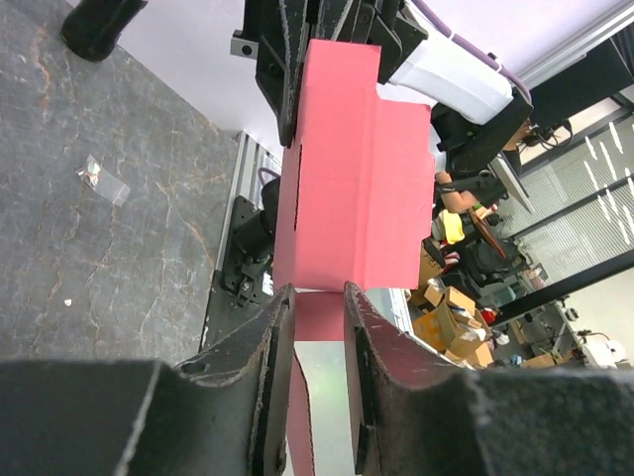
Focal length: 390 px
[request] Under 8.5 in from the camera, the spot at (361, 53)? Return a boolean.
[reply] True
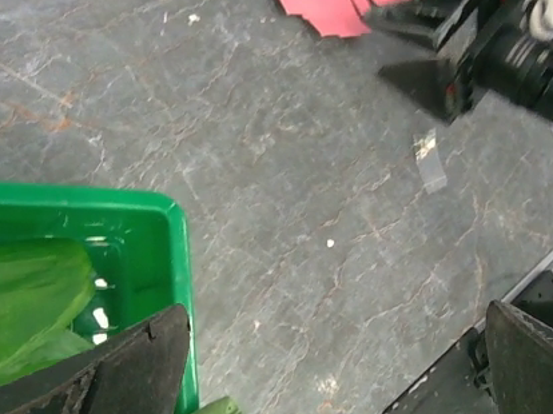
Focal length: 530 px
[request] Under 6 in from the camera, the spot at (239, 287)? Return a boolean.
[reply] False
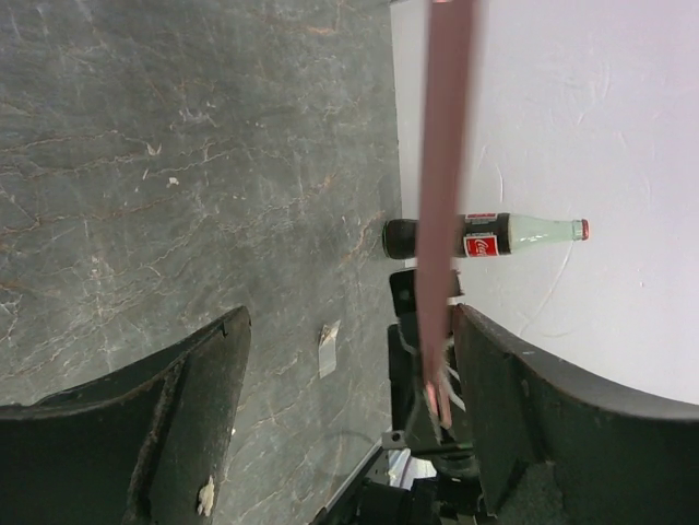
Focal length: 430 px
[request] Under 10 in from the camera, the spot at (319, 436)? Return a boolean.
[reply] False
